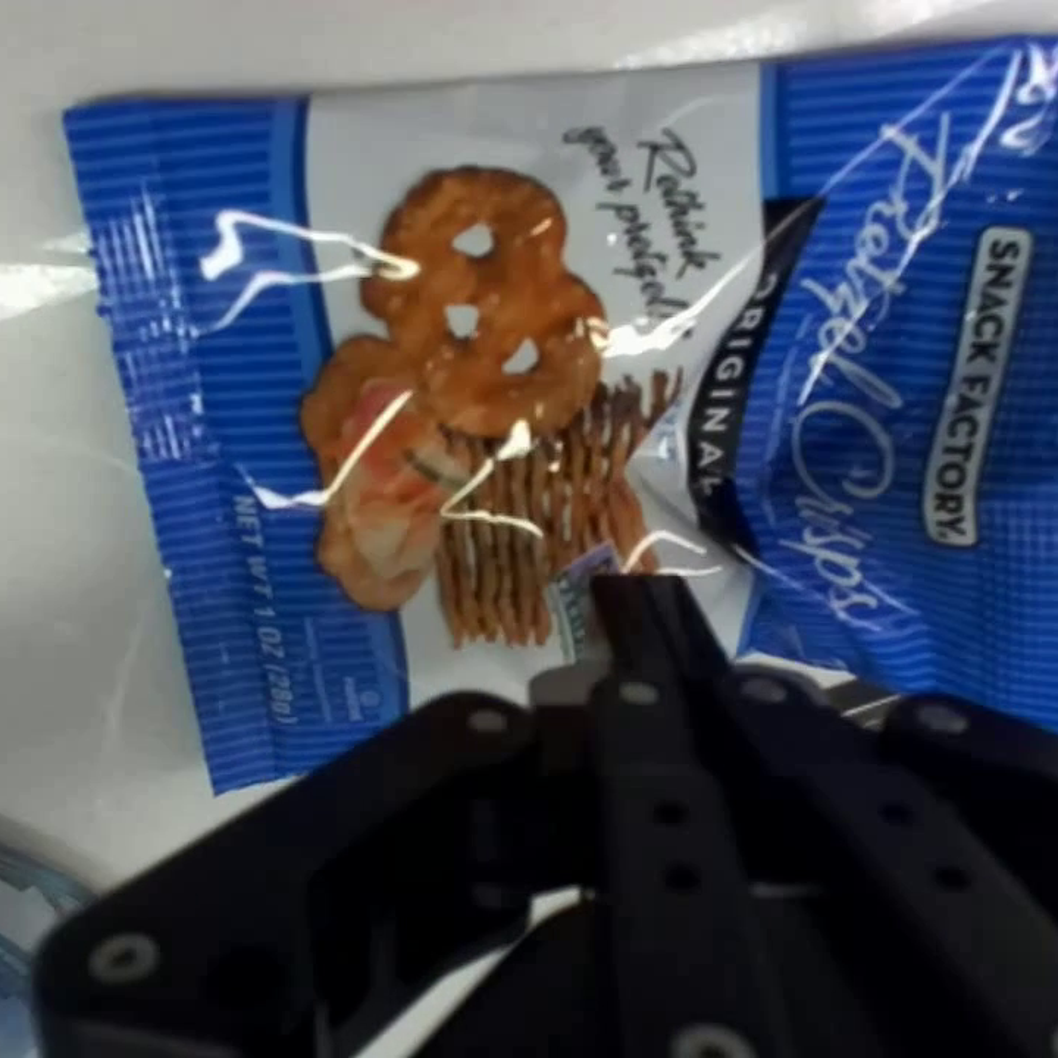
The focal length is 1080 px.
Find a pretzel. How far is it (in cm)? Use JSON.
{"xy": [512, 281], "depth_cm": 17.9}
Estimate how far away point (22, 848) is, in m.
0.232
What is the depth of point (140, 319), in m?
0.180
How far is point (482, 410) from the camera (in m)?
0.187
